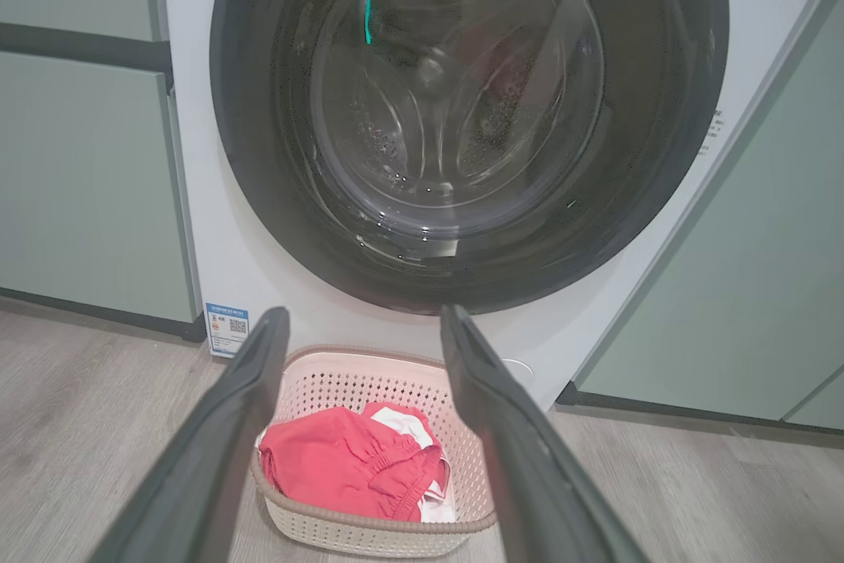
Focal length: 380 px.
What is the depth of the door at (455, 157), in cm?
39.7
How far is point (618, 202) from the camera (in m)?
0.414
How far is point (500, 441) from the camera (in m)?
0.068
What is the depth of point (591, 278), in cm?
51.1
